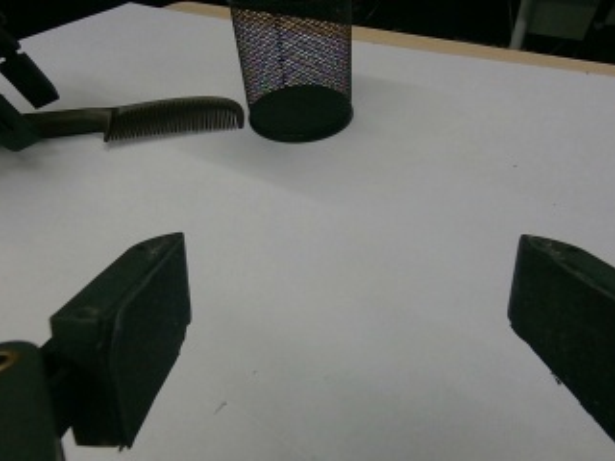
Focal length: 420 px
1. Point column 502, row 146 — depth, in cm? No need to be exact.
29 cm.
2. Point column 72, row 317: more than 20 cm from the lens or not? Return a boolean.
False
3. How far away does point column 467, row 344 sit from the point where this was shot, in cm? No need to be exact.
18 cm.
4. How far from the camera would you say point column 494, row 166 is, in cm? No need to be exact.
27 cm.
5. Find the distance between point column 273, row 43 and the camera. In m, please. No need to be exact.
0.26 m.
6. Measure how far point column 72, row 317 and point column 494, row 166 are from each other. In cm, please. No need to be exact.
27 cm.
